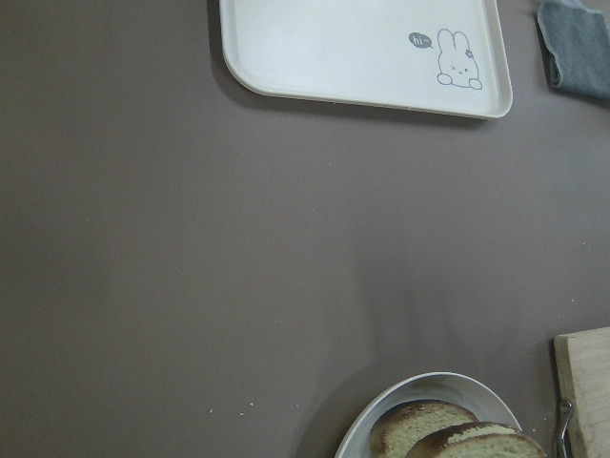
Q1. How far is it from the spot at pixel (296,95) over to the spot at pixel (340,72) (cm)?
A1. 6

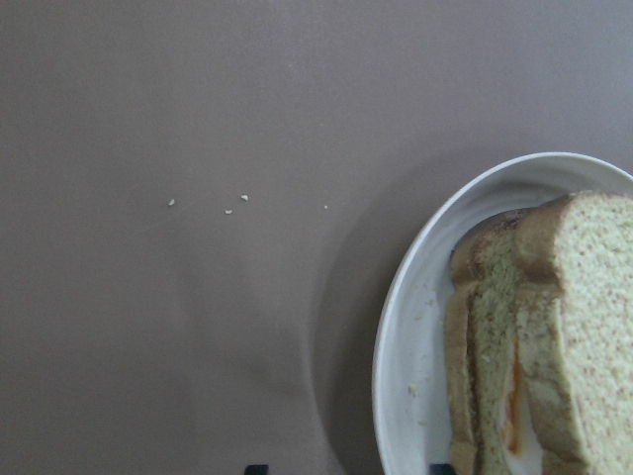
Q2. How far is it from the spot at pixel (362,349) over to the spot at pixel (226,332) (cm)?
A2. 6

